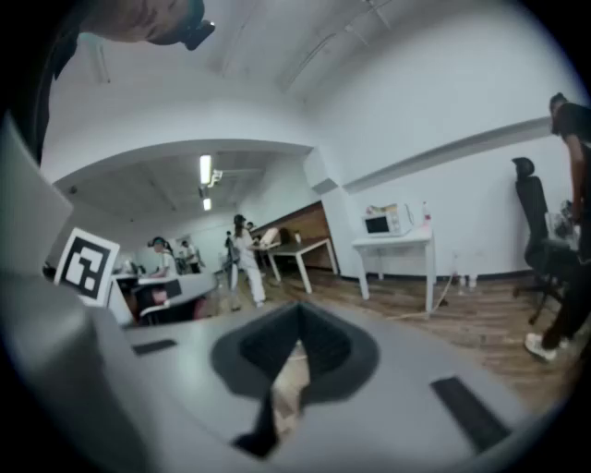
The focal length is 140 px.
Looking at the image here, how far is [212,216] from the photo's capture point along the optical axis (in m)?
6.049

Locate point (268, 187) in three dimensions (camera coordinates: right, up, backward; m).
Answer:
(-0.820, 1.227, -3.593)

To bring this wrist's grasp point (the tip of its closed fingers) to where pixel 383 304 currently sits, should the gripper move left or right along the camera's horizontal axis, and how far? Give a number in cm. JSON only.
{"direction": "right", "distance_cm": 97.1}

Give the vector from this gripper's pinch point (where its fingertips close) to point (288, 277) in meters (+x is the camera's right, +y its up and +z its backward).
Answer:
(-0.224, -1.010, -3.014)

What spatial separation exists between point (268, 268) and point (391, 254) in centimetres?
368.6

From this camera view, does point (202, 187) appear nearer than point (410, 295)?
No

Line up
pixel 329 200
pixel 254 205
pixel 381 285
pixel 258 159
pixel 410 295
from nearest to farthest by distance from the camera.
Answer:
1. pixel 410 295
2. pixel 381 285
3. pixel 329 200
4. pixel 258 159
5. pixel 254 205

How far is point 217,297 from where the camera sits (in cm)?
282.4

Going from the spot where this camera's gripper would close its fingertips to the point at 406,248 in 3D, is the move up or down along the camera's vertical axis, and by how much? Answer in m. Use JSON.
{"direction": "down", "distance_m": 0.147}

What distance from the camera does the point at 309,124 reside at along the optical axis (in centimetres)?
183.0

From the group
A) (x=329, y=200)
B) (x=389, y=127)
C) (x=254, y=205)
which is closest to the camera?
(x=389, y=127)

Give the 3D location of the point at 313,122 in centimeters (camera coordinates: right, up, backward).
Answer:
(23.6, 172.8, -182.6)

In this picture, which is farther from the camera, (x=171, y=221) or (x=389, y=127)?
(x=171, y=221)

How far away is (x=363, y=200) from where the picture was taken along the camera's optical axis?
1.789 m

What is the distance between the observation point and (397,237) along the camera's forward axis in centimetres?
110.9

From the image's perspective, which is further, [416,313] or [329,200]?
[329,200]

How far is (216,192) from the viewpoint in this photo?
15.666 ft

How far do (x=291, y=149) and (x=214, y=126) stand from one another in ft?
3.290

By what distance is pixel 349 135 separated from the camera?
1489 mm

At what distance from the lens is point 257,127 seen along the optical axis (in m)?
1.329

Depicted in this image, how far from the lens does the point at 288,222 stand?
3487mm

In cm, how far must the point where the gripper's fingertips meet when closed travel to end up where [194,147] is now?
166.4

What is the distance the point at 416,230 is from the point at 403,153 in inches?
31.39

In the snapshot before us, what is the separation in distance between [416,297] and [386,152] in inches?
64.18

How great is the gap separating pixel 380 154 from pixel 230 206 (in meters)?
6.842

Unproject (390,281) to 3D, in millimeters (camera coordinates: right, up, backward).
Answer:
(1294, -694, -1676)

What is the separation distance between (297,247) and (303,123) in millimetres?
2047
